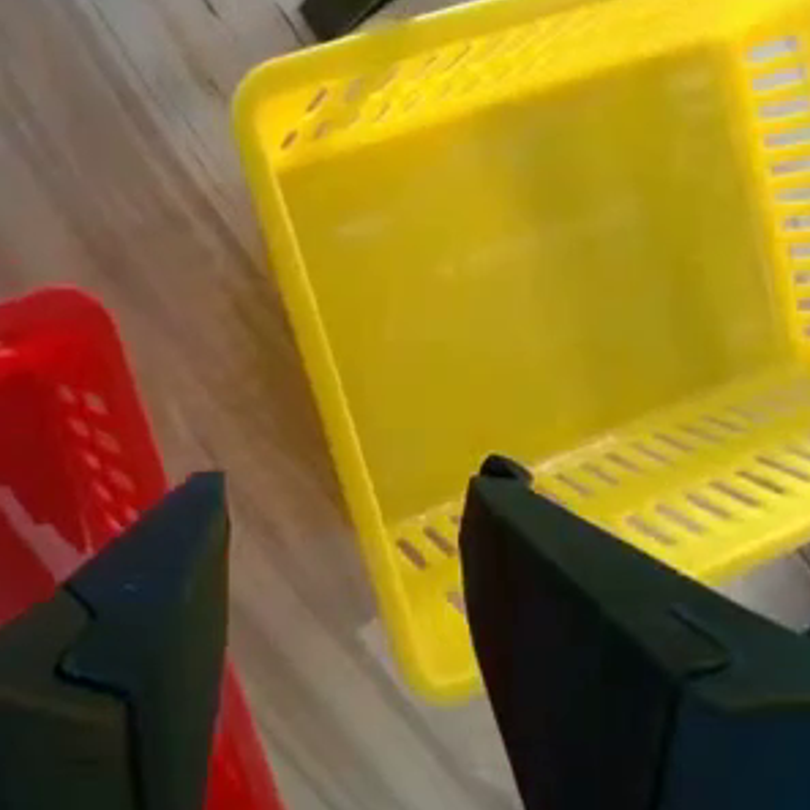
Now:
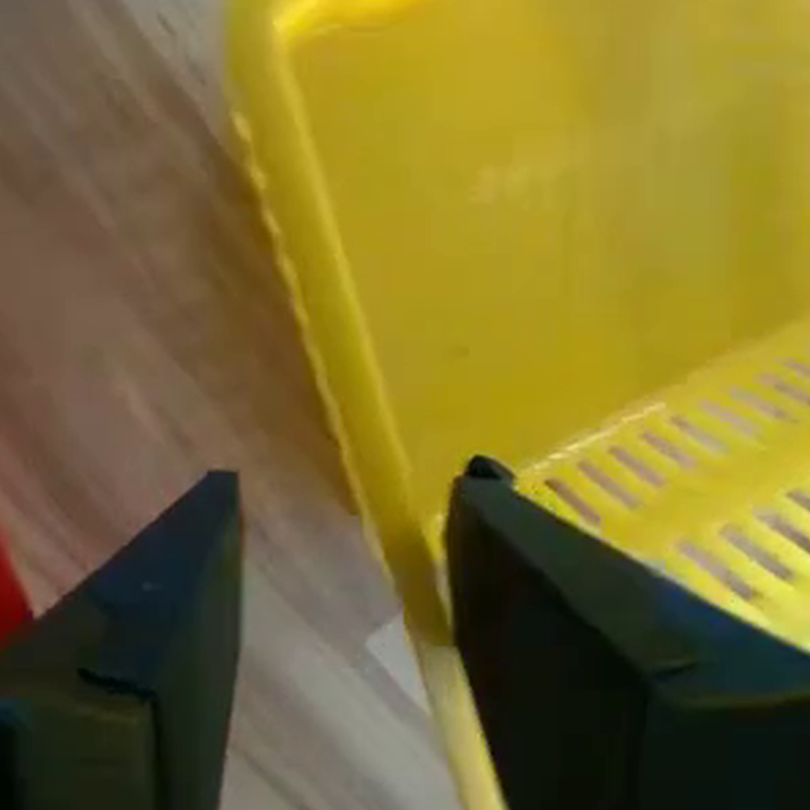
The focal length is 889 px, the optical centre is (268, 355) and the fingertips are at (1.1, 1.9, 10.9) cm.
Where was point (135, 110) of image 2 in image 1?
[179, 215]
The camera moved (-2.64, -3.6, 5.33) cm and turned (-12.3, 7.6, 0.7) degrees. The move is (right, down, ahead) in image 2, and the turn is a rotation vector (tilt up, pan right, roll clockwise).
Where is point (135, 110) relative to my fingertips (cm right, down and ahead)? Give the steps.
Match in image 1: (179, 215)
Lens distortion: small
Corrected for the turn = (179, 215) rotated by (12.3, -7.6, -0.7) degrees = (45, 5)
Disparity in y = 5 - 110 = -105 px
Pixels from centre = 5 - 355 = -350 px
Depth = (focal length × move down - pixels from centre × move ahead) / disparity = (889 × (-3.6) - (-350) × 5.33) / (-105) = (-3200.4 - (-1865.5)) / (-105) = -1334.9 / (-105) = 12.7 cm
Right of the camera = (x - centre x) × depth / focal length = (135 - 268) × 12.7 / 889 = -1.9 cm
Down from the camera = (y - centre y) × depth / focal length = (110 - 355) × 12.7 / 889 = -3.5 cm
From the fingertips = (right, down, depth) - fingertips = (-1.9, -3.5, 12.7) - (1.1, 1.9, 10.9) = (-3.0, -5.4, 1.8) cm
Is that point where the fingertips would close? no
